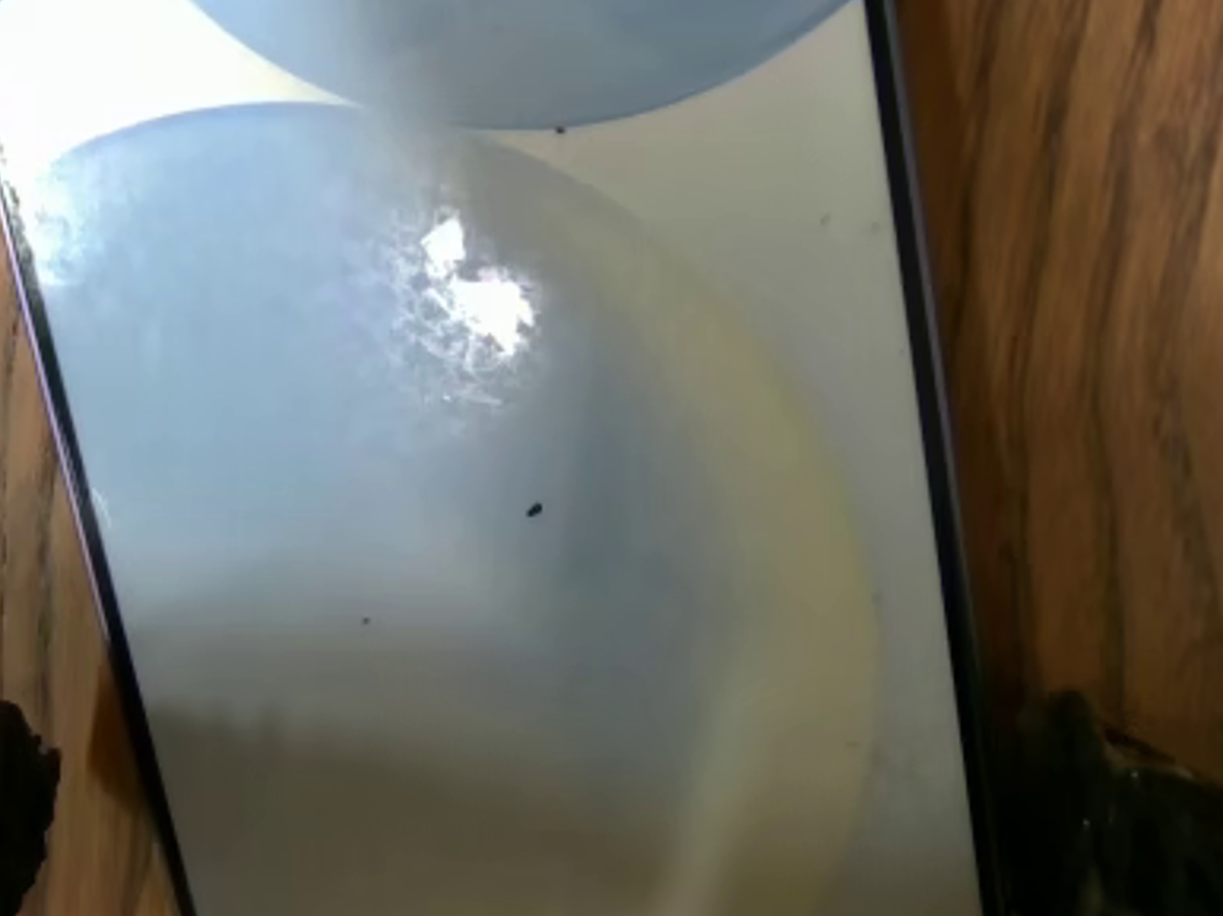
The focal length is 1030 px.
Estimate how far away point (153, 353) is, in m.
0.092
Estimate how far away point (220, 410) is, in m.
0.092
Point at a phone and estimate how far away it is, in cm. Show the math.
Position in the image: (448, 115)
Edge pixels: (71, 490), (935, 377)
Size in pixels = √((935 − 71)² + (490 − 377)²) = 871 px
Physical size ≈ 7.8 cm
Depth = focal length × physical size ÷ size in pixels = 1030 × 7.8 ÷ 871 = 9.2 cm
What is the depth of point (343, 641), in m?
0.094
